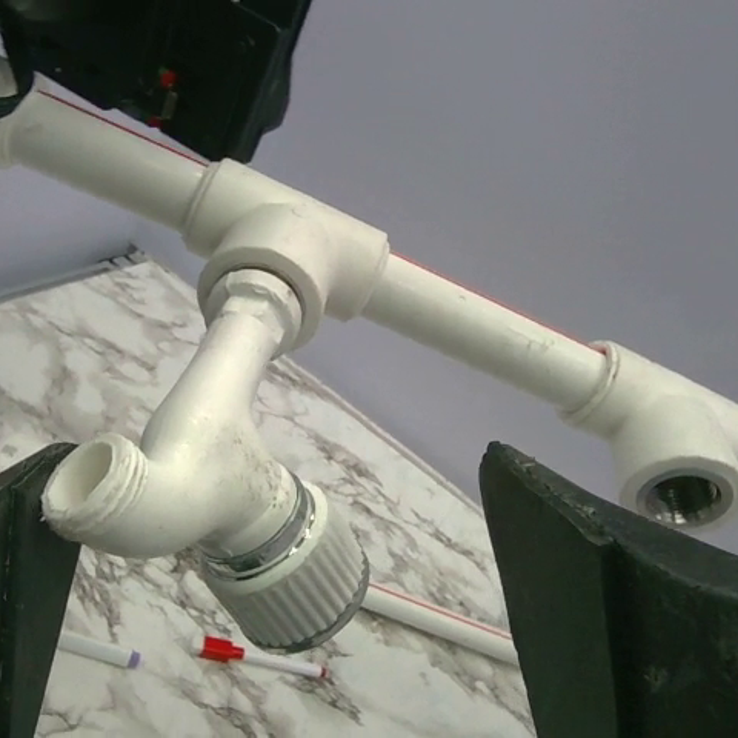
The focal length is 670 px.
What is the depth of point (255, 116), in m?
0.23
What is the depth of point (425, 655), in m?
0.60
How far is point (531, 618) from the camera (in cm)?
11.7
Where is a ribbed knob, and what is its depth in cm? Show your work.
Pixel: (292, 600)
Opposite edges: (239, 623), (351, 531)
Size in the image = √((351 − 239)² + (623 − 531)²) = 145 px
True size ≈ 3.7 cm
Depth = focal length × true size / size in the image = 670 × 3.7 / 145 = 17.1 cm
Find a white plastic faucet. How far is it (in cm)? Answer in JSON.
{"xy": [171, 492], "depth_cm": 13.5}
